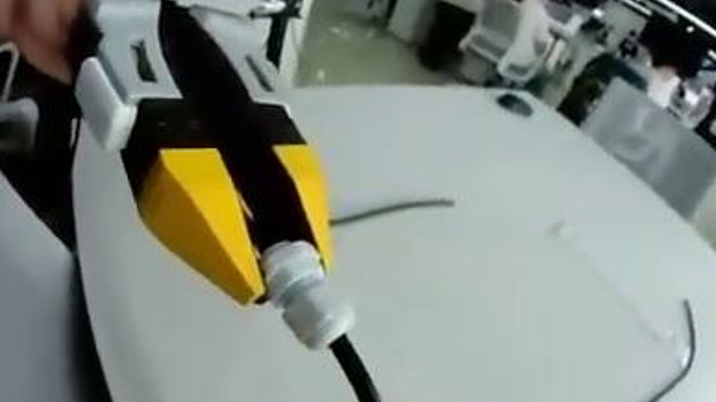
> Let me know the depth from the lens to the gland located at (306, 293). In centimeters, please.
About 10 cm
